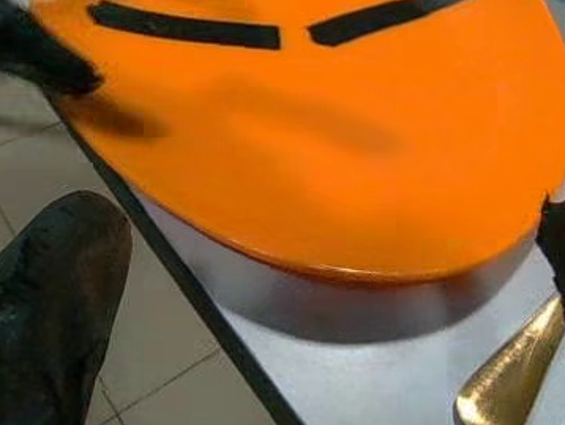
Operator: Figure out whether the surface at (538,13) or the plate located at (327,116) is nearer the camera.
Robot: The plate located at (327,116).
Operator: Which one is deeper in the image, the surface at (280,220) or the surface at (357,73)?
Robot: The surface at (357,73).
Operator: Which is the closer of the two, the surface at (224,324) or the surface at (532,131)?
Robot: The surface at (224,324).
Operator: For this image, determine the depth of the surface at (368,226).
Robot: 8.1 inches.
